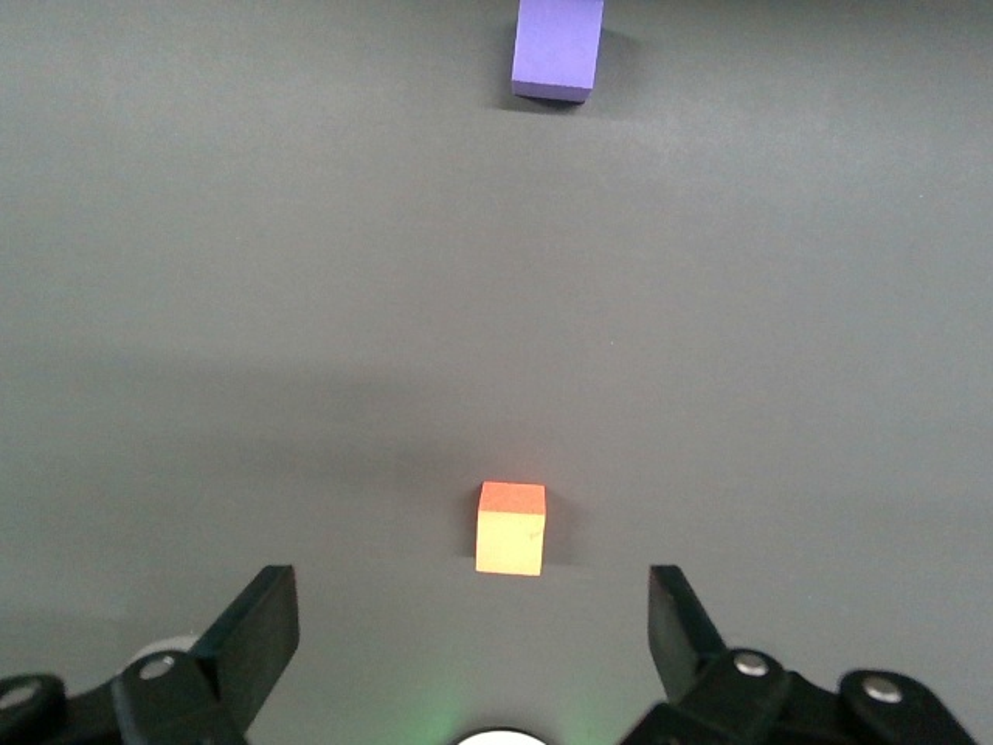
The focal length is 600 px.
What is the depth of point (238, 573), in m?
0.629
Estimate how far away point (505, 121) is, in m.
0.506
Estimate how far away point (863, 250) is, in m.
0.518
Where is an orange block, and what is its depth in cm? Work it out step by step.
Position in the image: (512, 508)
Edge pixels: (508, 574), (514, 482)
Size in pixels = sqrt((514 - 508)**2 + (574 - 482)**2) = 92 px
True size ~ 8.4 cm
Distance = focal length * true size / size in pixels = 600 * 8.4 / 92 = 54.8 cm
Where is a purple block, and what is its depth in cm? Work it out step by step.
Position in the image: (556, 45)
Edge pixels: (515, 43), (597, 52)
Size in pixels = sqrt((597 - 515)**2 + (52 - 43)**2) = 82 px
True size ~ 6.0 cm
Distance = focal length * true size / size in pixels = 600 * 6.0 / 82 = 43.9 cm
